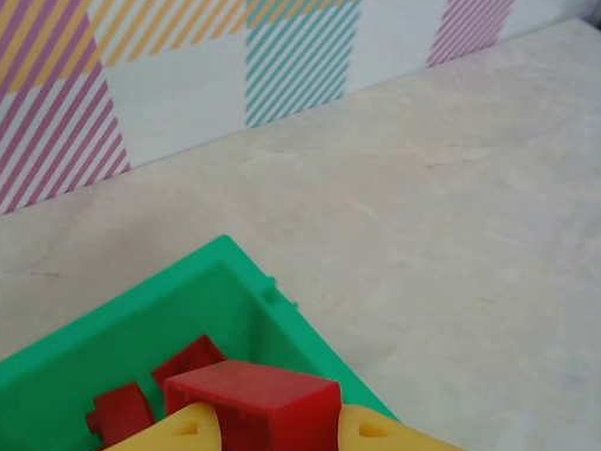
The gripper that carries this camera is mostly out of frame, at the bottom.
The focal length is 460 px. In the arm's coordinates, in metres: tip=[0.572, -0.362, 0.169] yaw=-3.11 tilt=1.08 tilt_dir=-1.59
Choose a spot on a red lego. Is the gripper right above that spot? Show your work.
Red lego: pixel (249, 389)
Going straight down, the gripper lands at: (281, 435)
Offset right in the image ≈ -0.007 m
Offset up in the image ≈ 0.005 m
Image right, in the arm's axes = (cos(yaw), sin(yaw)) = (cos(-3.11), sin(-3.11)) = (-1.000, -0.032)
Image up, in the arm's axes = (-sin(yaw), cos(yaw)) = (0.032, -1.000)
Move = offset right * image right + offset up * image up = -0.007 * (-1.000, -0.032) + 0.005 * (0.032, -1.000) = (0.007, -0.005) m
New position = tip + move = (0.572, -0.362) + (0.007, -0.005) = (0.579, -0.367) m
Distance to move = sqrt(0.007^2 + (-0.005)^2) = 0.009 m
Lined up (within 0.02 m)? 0.009 < 0.02, so yes
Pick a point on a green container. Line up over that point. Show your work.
Green container: pixel (73, 359)
Going straight down, the gripper lands at: (281, 435)
Offset right in the image ≈ -0.070 m
Offset up in the image ≈ 0.044 m
Image right, in the arm's axes = (cos(yaw), sin(yaw)) = (cos(-3.11), sin(-3.11)) = (-1.000, -0.032)
Image up, in the arm's axes = (-sin(yaw), cos(yaw)) = (0.032, -1.000)
Move = offset right * image right + offset up * image up = -0.070 * (-1.000, -0.032) + 0.044 * (0.032, -1.000) = (0.071, -0.042) m
New position = tip + move = (0.572, -0.362) + (0.071, -0.042) = (0.643, -0.404) m
Distance to move = sqrt(0.071^2 + (-0.042)^2) = 0.082 m
Already lined up (within 0.02 m)? 0.082 >= 0.02, so no
